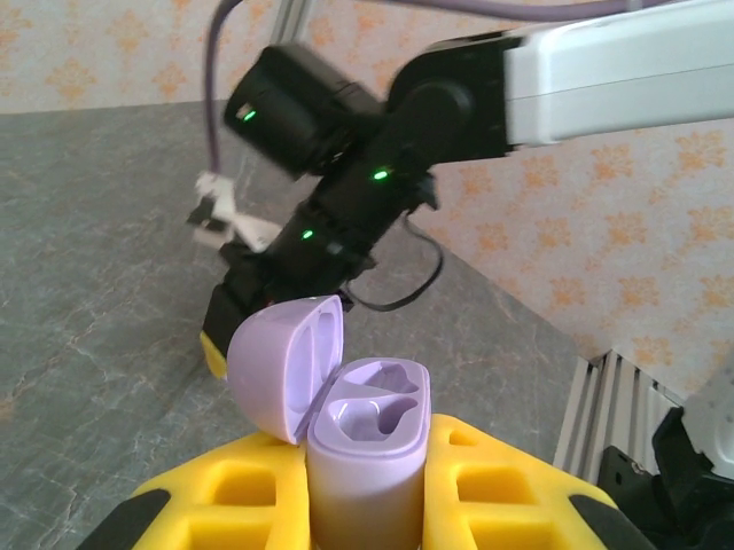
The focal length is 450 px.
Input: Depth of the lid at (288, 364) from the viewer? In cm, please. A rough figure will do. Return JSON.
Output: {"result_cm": 7}
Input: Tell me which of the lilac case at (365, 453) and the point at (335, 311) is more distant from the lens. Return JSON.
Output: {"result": "point at (335, 311)"}
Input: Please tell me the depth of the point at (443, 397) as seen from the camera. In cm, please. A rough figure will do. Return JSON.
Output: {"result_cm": 46}
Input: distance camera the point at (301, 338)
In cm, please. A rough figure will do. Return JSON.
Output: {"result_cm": 8}
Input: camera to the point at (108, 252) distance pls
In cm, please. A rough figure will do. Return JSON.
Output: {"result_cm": 42}
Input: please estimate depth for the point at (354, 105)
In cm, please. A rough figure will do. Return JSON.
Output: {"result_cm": 26}
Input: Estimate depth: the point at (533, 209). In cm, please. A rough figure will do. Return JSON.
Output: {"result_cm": 68}
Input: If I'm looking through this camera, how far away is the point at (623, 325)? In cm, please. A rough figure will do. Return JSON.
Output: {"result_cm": 67}
